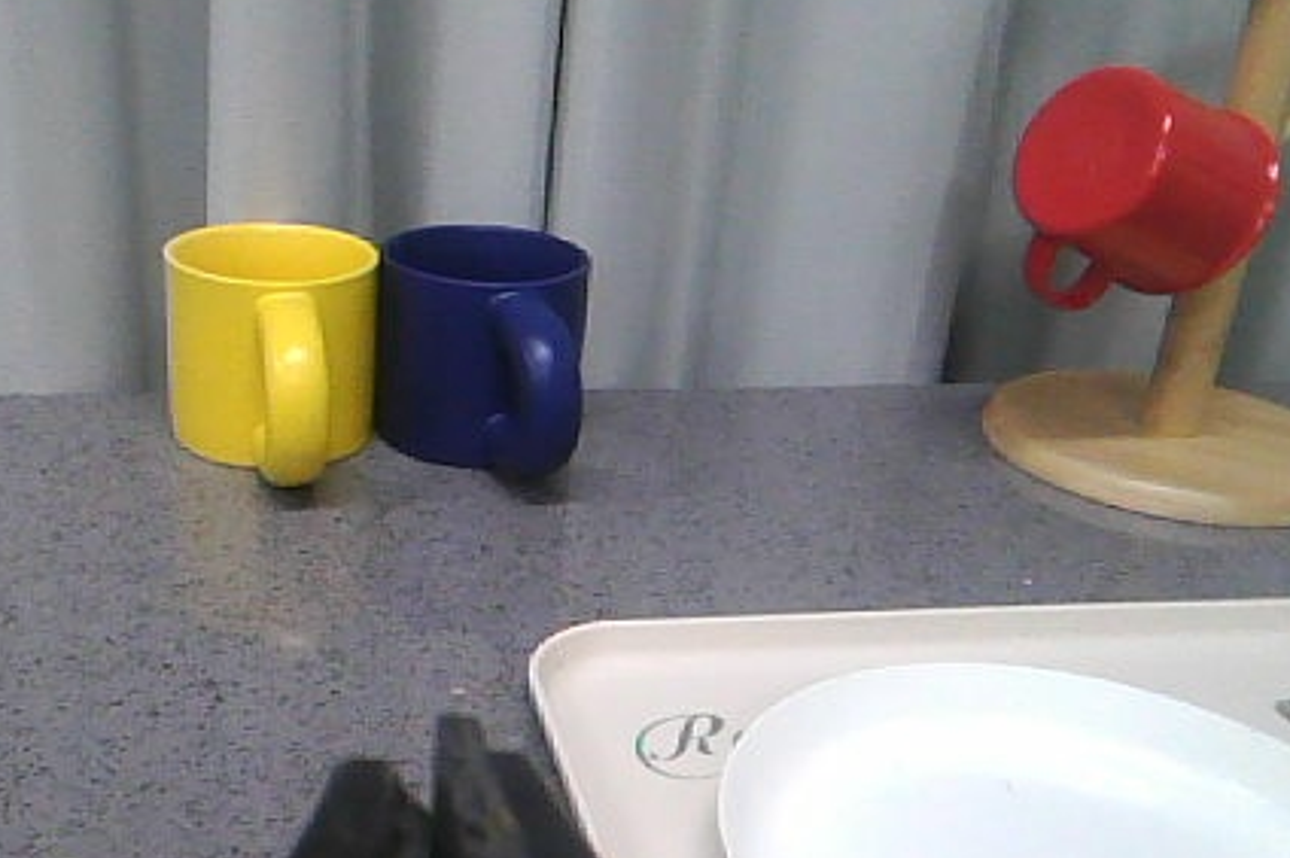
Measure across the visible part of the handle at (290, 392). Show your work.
Actual size ~ 7.5 cm
Edges: (290, 293), (290, 485)
Size in pixels = 485 - 293 = 192 px
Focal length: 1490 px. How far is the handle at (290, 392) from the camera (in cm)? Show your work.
Distance from the camera = focal length * actual size / size in pixels = 1490 * 7.5 / 192 = 58.2 cm
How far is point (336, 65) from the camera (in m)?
0.641
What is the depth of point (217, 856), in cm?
39.3
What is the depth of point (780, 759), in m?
0.425
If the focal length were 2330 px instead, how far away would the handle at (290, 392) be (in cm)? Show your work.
Distance from the camera = focal length * actual size / size in pixels = 2330 * 7.5 / 192 = 91.0 cm
